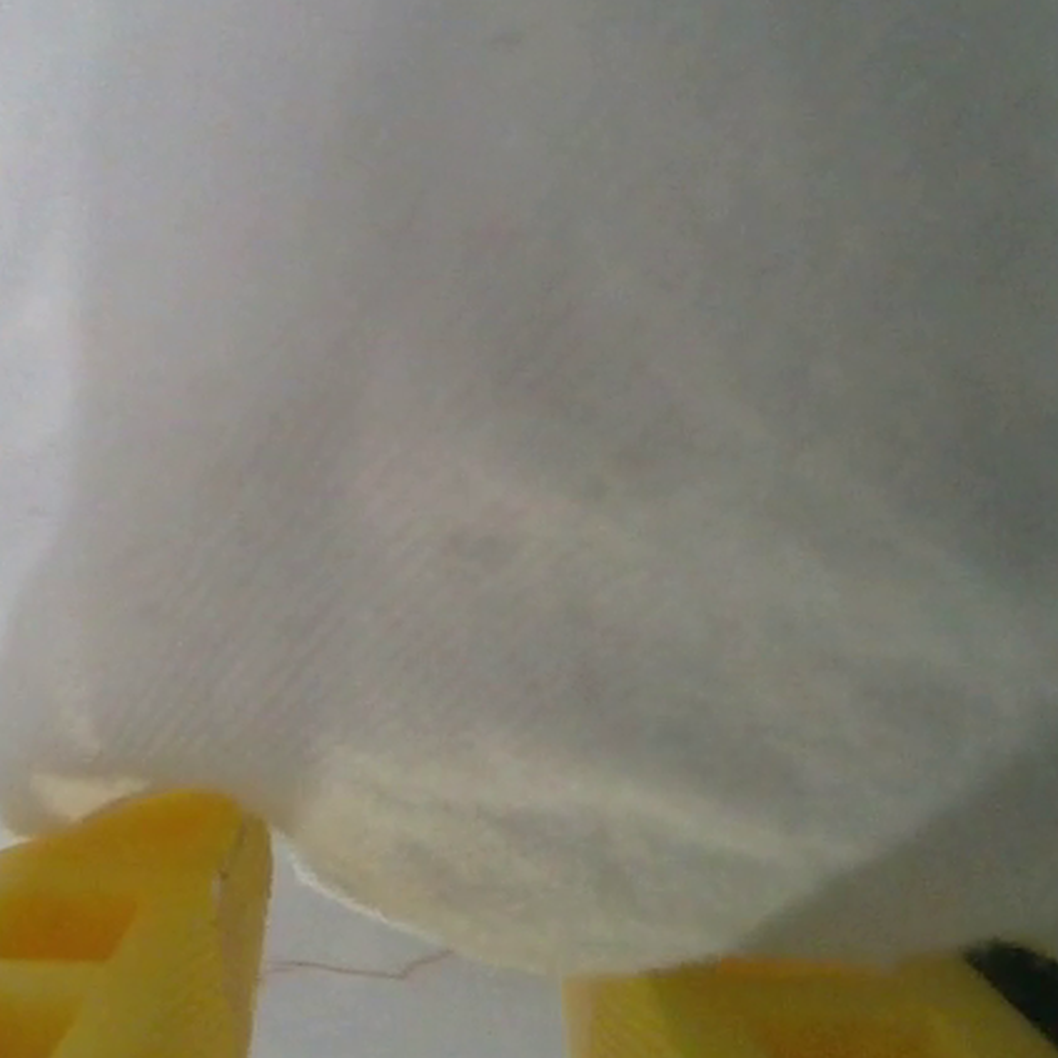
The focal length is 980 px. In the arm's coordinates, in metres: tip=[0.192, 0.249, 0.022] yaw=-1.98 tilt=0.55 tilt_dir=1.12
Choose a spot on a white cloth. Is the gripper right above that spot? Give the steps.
White cloth: pixel (520, 380)
Where the gripper would land: (411, 829)
Gap right in the picture ≈ 0.006 m
Gap up in the picture ≈ 0.045 m
Picture right, in the arm's axes = (cos(yaw), sin(yaw)) = (cos(-1.98), sin(-1.98)) = (-0.398, -0.917)
Picture up, in the arm's axes = (-sin(yaw), cos(yaw)) = (0.917, -0.398)
Move = gap right × picture right + gap up × picture up = 0.006 × (-0.398, -0.917) + 0.045 × (0.917, -0.398) = (0.039, -0.023) m
Goal = tip + move = (0.192, 0.249) + (0.039, -0.023) = (0.231, 0.226) m
Distance to move = √(0.039² + (-0.023)²) = 0.045 m
Lined up (within 0.02 m)? 0.045 ≥ 0.02, so no
